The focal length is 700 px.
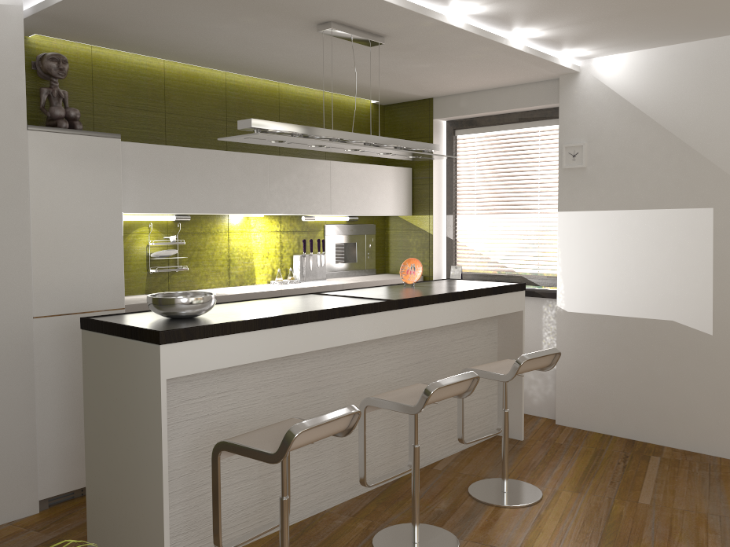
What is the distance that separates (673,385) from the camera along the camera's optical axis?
482 centimetres

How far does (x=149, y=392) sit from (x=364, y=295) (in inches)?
64.9

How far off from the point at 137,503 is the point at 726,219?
12.8 feet

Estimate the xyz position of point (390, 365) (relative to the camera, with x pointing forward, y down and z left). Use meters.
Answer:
(4.18, 0.55, -0.15)

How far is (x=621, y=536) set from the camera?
11.4 ft

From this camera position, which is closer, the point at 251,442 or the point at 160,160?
the point at 251,442

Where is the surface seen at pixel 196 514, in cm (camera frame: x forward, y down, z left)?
(318, 109, 77)

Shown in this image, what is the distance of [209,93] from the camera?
504 centimetres

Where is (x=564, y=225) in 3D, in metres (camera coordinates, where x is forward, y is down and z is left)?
(5.28, -0.36, -1.51)

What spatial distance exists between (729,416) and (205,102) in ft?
13.7

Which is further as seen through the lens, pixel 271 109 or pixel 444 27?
pixel 271 109

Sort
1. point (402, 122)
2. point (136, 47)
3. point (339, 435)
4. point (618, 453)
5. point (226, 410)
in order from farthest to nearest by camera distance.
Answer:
point (402, 122), point (618, 453), point (136, 47), point (226, 410), point (339, 435)

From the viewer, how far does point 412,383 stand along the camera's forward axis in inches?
171

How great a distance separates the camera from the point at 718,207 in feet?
15.0

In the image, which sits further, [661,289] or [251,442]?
[661,289]

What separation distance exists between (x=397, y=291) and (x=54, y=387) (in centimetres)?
206

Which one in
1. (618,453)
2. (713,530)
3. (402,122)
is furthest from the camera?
(402,122)

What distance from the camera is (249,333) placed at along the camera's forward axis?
3100mm

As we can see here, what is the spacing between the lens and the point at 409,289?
178 inches

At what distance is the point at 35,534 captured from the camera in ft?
11.6

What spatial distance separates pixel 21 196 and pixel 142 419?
153cm

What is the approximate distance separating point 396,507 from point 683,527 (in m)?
1.48

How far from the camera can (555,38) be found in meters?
4.52
